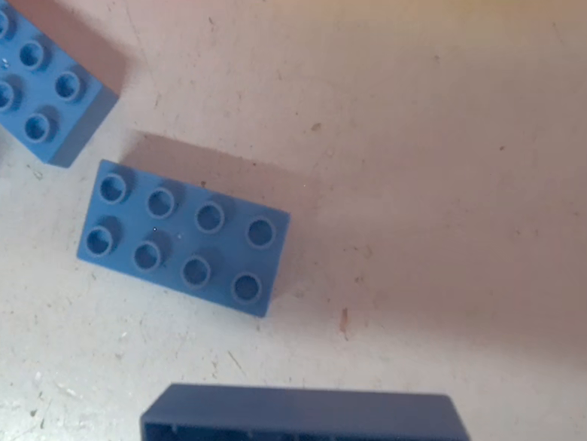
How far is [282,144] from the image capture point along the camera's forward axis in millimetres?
180

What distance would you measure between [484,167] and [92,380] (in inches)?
6.00

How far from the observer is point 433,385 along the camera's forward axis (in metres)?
0.183

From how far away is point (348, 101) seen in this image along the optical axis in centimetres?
18.1

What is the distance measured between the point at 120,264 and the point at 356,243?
8.0cm

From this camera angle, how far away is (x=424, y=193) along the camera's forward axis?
0.183 metres

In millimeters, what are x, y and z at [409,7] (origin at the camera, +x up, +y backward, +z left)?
(70, -183, -39)

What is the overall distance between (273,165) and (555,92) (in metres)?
0.097

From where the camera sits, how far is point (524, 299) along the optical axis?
18.5 cm

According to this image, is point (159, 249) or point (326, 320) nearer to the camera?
point (159, 249)

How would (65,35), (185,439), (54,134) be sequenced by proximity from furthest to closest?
(65,35) > (54,134) > (185,439)

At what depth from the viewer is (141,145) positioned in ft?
0.581

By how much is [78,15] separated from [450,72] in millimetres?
135

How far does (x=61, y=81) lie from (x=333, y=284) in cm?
11.2

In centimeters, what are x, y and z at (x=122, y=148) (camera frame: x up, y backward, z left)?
(2.5, -17.7, 6.4)

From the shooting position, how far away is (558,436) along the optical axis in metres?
0.185

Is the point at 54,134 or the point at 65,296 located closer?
the point at 54,134

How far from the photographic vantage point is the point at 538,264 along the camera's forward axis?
185mm

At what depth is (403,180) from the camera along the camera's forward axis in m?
0.183

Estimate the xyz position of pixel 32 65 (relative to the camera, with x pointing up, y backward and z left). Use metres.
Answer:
(0.047, -0.151, 0.085)

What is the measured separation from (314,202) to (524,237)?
6.9 cm

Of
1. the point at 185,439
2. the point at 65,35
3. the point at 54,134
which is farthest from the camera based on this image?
the point at 65,35

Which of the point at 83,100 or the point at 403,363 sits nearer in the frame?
the point at 83,100
